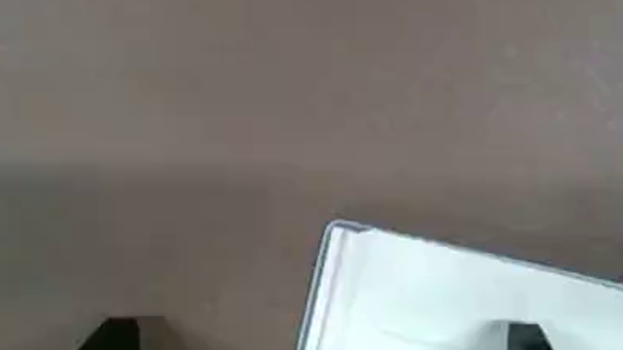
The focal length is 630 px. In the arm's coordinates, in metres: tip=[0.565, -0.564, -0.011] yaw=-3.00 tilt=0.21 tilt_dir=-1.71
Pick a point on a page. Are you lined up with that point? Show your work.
Page: at (422, 342)
Spot straight below the gripper: (326, 329)
Offset right in the picture: about 0.021 m
Offset up in the picture: about 0.001 m
Picture right, in the arm's axes = (cos(yaw), sin(yaw)) = (cos(-3.00), sin(-3.00)) = (-0.990, -0.141)
Picture up, in the arm's axes = (-sin(yaw), cos(yaw)) = (0.141, -0.990)
Move = offset right * picture right + offset up * picture up = 0.021 * (-0.990, -0.141) + 0.001 * (0.141, -0.990) = (-0.021, -0.004) m
New position = tip + move = (0.565, -0.564) + (-0.021, -0.004) = (0.544, -0.568) m
Distance to move = sqrt((-0.021)^2 + (-0.004)^2) = 0.021 m
Lined up (within 0.02 m)? 0.021 >= 0.02, so no
